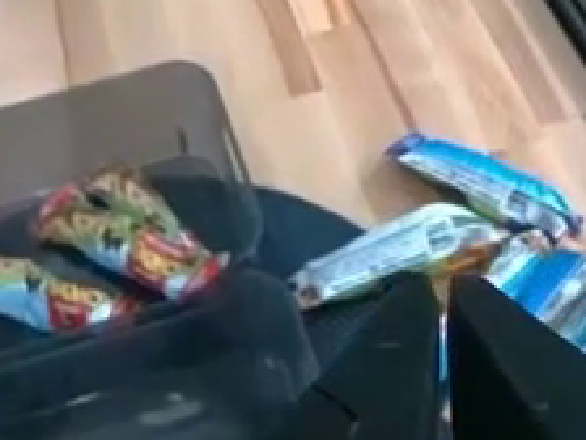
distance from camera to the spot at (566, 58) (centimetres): 59.2
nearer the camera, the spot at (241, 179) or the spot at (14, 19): spot at (241, 179)
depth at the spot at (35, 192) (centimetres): 54.4
